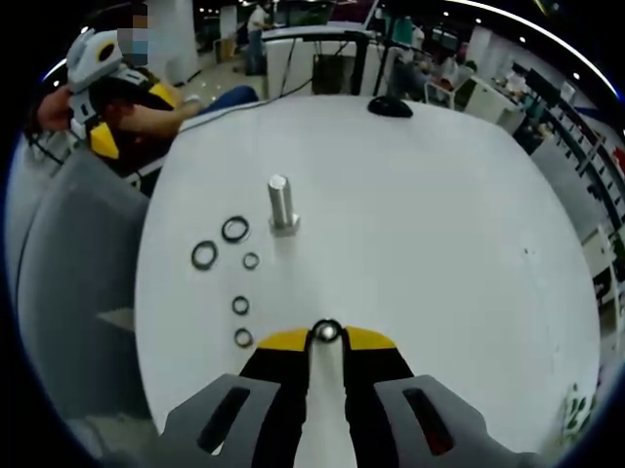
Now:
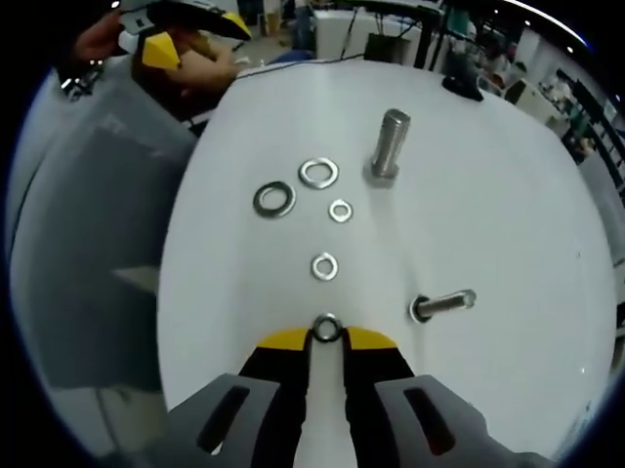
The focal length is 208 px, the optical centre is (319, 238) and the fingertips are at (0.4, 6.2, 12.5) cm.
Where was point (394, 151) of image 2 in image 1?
[287, 207]
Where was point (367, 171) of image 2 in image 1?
[271, 224]
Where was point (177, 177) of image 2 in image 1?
[137, 236]
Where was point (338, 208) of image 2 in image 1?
[249, 258]
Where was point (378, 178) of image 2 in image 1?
[280, 229]
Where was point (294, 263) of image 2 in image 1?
[222, 304]
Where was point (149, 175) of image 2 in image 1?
[116, 234]
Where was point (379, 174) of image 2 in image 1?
[281, 225]
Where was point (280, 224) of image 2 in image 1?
[211, 275]
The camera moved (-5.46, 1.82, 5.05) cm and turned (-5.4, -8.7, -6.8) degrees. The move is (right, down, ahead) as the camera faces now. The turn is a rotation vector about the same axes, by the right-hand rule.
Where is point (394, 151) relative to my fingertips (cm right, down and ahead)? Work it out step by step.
Match in image 1: (287, 207)
Lens distortion: too large to triangulate
Depth ≈ 13.9 cm
Right of the camera ≈ 5.6 cm
Down from the camera ≈ -6.6 cm
Offset = (right, down, depth) - fingertips = (5.6, -6.6, 13.9) - (0.4, 6.2, 12.5) = (5.2, -12.8, 1.4) cm
Would closing now pinch that exact spot? no
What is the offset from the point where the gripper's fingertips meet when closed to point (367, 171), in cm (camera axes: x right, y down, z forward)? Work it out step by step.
Match in image 1: (271, 224)
Lens distortion: small
Without the rotation = (271, 224) rotated by (5.4, 8.7, 6.8) degrees = (306, 201)
Disparity in x = 306 - 367 = -61 px
Pixels from centre = 306 - 319 = -13 px
Depth = (focal length * move right - pixels from centre * move ahead) / disparity = (208 * (-5.46) - (-13) * 5.05) / (-61) = (-1135.68 - (-65.65)) / (-61) = -1070.03 / (-61) = 17.5 cm
Right of the camera ≈ 4.3 cm
Down from the camera ≈ -6.1 cm
Offset = (right, down, depth) - fingertips = (4.3, -6.1, 17.5) - (0.4, 6.2, 12.5) = (3.9, -12.3, 5.0) cm
Would closing now pinch that exact spot? no
